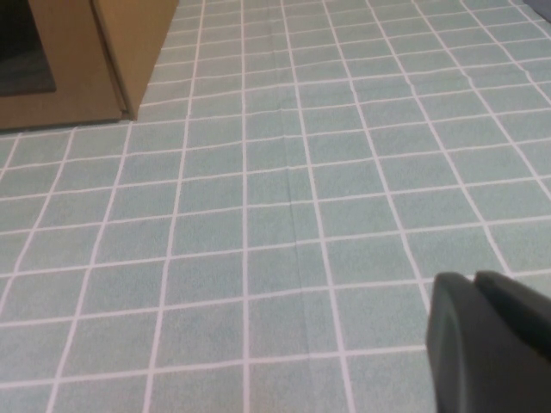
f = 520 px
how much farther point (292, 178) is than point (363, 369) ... 0.118 metres
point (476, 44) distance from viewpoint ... 0.489 metres
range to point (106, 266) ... 0.319 metres
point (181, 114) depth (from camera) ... 0.450 metres
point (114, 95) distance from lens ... 0.428 metres
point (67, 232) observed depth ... 0.347 metres
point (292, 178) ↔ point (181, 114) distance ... 0.139 metres
